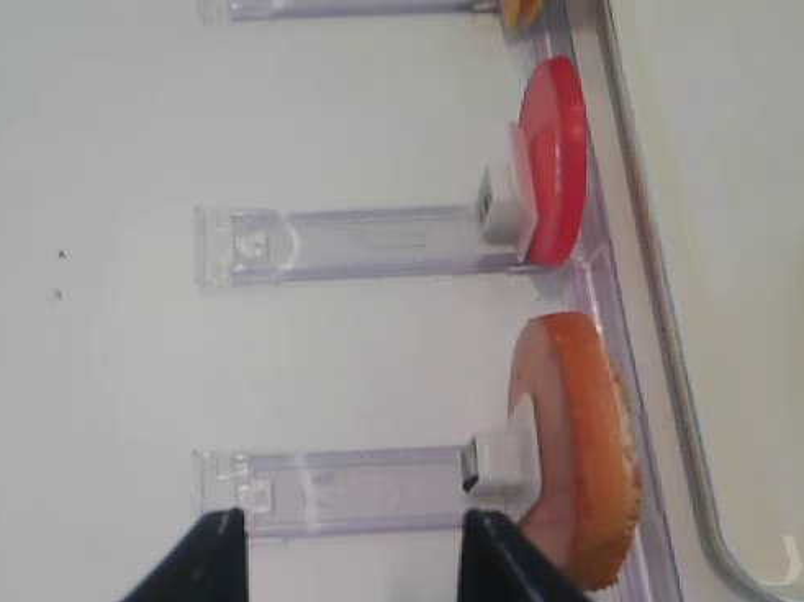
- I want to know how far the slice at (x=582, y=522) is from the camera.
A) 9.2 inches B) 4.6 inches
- A
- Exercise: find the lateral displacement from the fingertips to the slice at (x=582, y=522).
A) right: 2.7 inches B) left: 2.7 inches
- A
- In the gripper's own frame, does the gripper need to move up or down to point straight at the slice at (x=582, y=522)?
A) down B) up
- A
